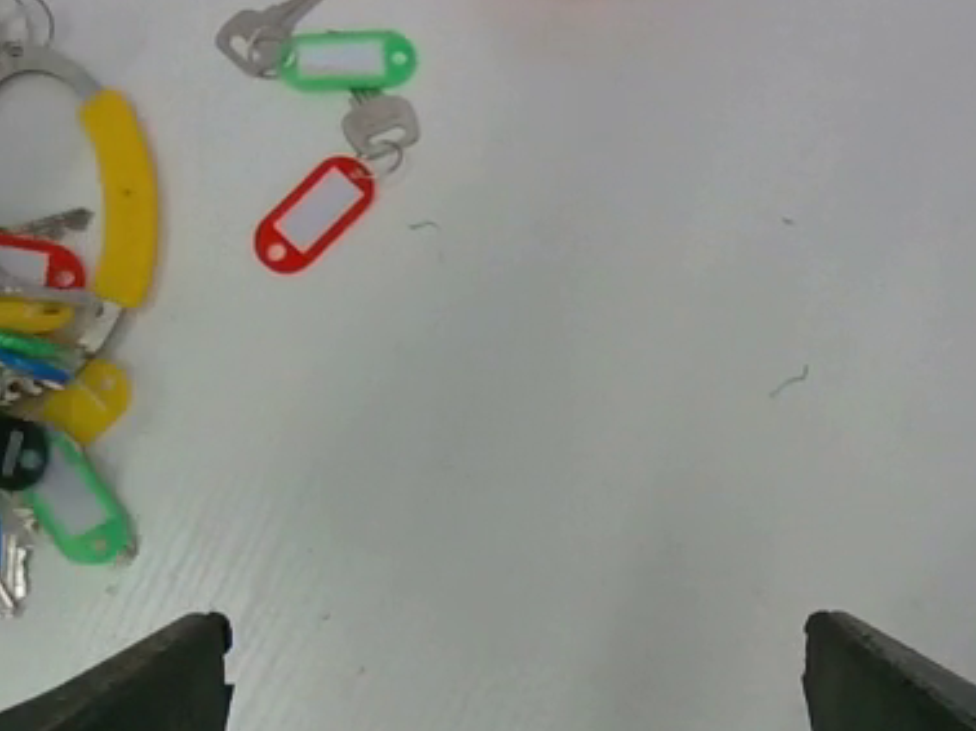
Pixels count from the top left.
**in this photo, which way does the red tag at (326, 205) have to slide to end up at the red-tagged key at (40, 262): right or left?**
left

**Can you confirm whether the red tag at (326, 205) is narrower than 6 cm? Answer yes or no.**
yes

**Across the image, toward the red-tagged key at (40, 262), which way does the green tag at (326, 60) need to go? Left or right?**
left

**To get to the red-tagged key at (40, 262), does the green tag at (326, 60) need to travel up or down in the frame?**
down

**From the green tag at (326, 60), which vertical direction in the image leads to the red tag at (326, 205)? Say up or down.**
down

